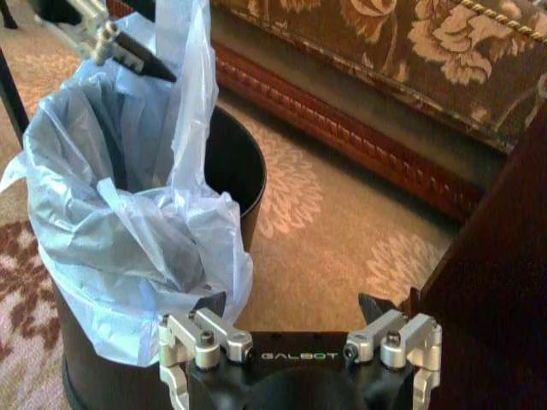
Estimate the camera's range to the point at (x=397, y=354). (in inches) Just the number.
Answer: 4.6
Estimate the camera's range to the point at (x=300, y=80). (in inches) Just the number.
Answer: 32.7
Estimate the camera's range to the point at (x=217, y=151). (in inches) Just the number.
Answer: 16.0
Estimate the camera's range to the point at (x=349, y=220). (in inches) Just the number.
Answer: 30.9
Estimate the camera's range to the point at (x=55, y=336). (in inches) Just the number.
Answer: 15.1
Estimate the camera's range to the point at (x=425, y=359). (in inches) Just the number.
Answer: 5.6
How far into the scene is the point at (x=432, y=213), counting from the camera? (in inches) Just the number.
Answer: 36.9
